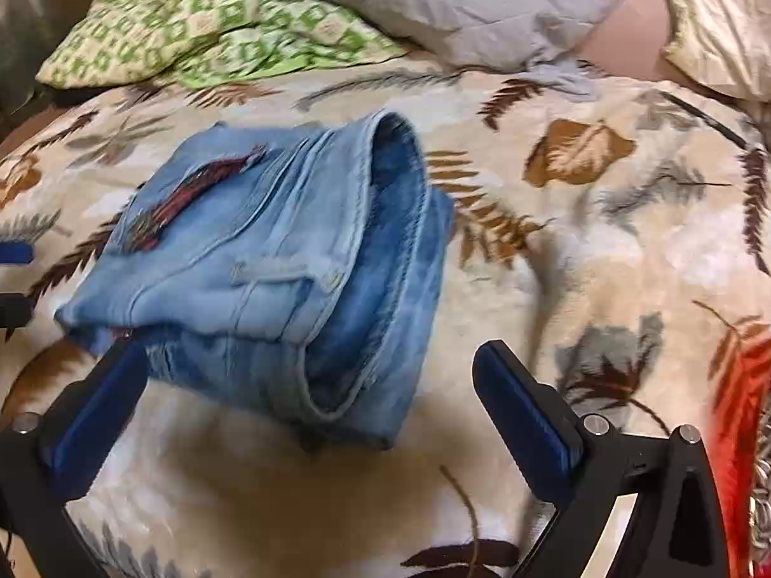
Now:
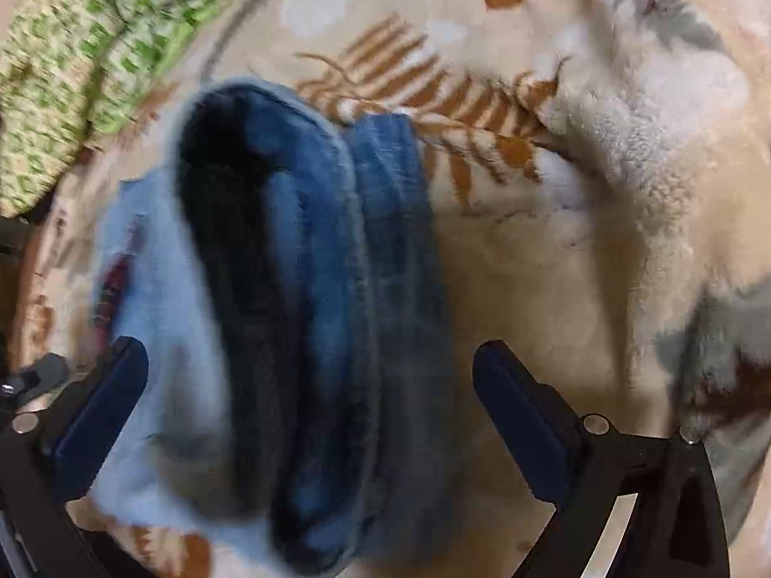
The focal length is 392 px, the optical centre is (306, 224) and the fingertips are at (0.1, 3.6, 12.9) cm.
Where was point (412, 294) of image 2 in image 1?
[430, 279]
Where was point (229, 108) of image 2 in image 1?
[389, 130]
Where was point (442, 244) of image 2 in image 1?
[445, 272]
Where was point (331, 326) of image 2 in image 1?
[371, 275]
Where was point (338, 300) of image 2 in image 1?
[384, 263]
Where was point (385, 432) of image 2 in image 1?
[391, 341]
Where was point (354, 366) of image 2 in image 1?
[385, 297]
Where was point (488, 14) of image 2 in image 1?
[521, 182]
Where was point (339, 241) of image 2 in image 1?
[403, 232]
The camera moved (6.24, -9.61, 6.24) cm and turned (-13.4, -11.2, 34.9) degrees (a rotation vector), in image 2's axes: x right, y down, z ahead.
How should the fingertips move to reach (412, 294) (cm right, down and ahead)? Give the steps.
Same point in image 1: (430, 279)
Lens distortion: small
Without the rotation = (430, 279) rotated by (13.4, 11.2, -34.9) degrees = (502, 79)
Disparity in y = 79 - 294 = -215 px
Pixels from centre = 79 - 224 = -145 px
Depth = (focal length * move down - pixels from centre * move ahead) / disparity = (392 * (-9.61) - (-145) * 6.24) / (-215) = (-3767.12 - (-904.8)) / (-215) = -2862.32 / (-215) = 13.3 cm
Right of the camera ~ 3.7 cm
Down from the camera ~ 2.5 cm
Offset = (right, down, depth) - fingertips = (3.7, 2.5, 13.3) - (0.1, 3.6, 12.9) = (3.6, -1.1, 0.4) cm
Between the fingers? maybe
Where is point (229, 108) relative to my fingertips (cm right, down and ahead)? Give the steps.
Same point in image 1: (389, 130)
Lens distortion: small
Without the rotation = (389, 130) rotated by (13.4, 11.2, -34.9) degrees = (370, -38)
Disparity in y = -38 - 108 = -146 px
Pixels from centre = -38 - 224 = -262 px
Depth = (focal length * move down - pixels from centre * move ahead) / disparity = (392 * (-9.61) - (-262) * 6.24) / (-146) = (-3767.12 - (-1634.88)) / (-146) = -2132.24 / (-146) = 14.6 cm
Right of the camera ~ -3.0 cm
Down from the camera ~ -4.5 cm
Offset = (right, down, depth) - fingertips = (-3.0, -4.5, 14.6) - (0.1, 3.6, 12.9) = (-3.1, -8.1, 1.7) cm
Between the fingers? no
